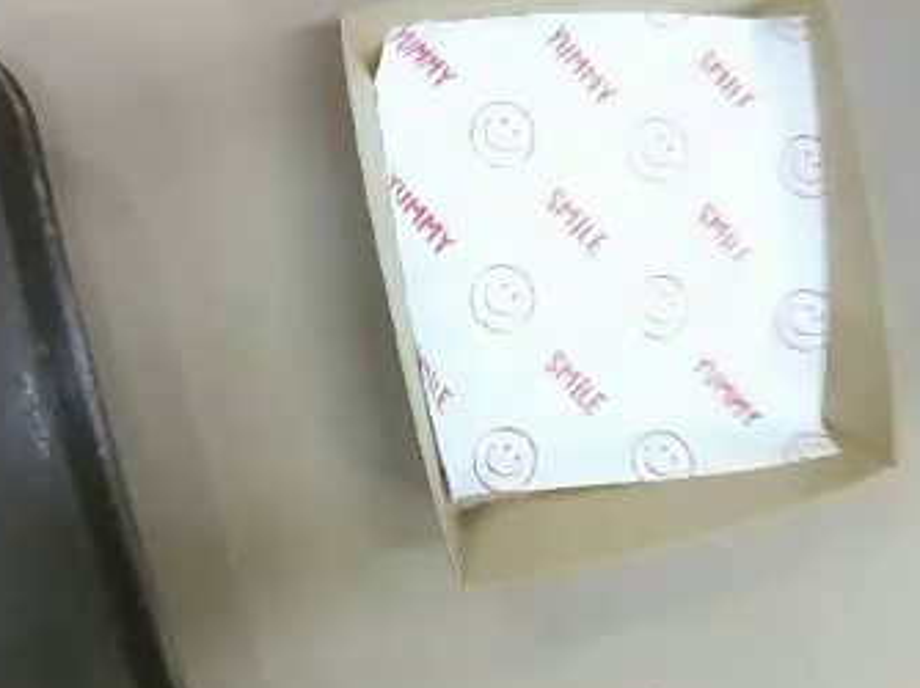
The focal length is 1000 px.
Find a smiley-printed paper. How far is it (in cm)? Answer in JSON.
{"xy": [607, 174], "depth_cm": 26.3}
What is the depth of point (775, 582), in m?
0.294
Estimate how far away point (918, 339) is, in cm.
28.7
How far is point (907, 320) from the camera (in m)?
0.285
